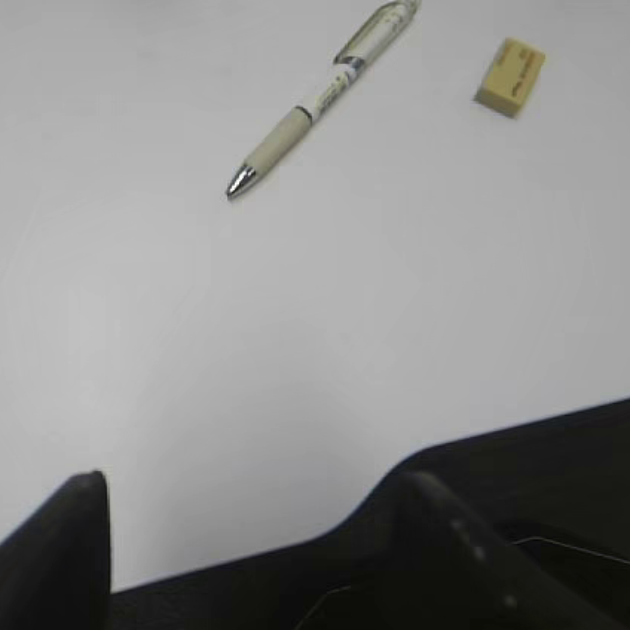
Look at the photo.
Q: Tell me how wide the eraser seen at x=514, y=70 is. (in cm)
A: 2.1cm
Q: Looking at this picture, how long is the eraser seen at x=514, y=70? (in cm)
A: 3.3cm
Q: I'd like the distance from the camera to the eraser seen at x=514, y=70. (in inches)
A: 13.7in
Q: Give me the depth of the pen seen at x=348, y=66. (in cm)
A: 34.8cm
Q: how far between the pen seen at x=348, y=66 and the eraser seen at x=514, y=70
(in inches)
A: 3.1in
